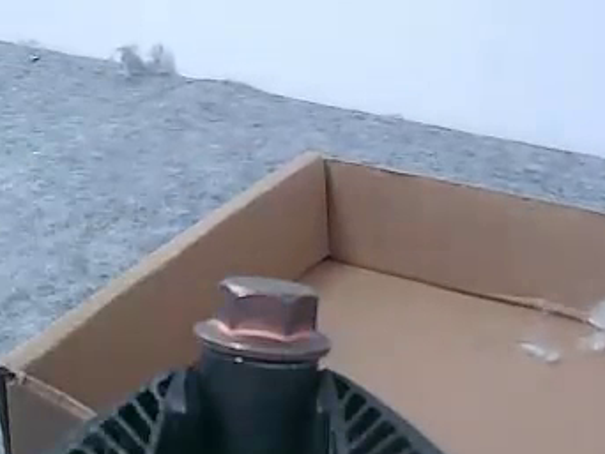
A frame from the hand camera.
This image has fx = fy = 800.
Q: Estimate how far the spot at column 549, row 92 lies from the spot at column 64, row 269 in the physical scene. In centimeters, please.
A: 32.2 centimeters
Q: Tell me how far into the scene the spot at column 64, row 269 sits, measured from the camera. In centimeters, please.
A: 37.2 centimeters
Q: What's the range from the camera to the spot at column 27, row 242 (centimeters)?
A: 39.2 centimeters
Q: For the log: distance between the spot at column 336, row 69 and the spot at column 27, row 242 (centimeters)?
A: 26.5 centimeters
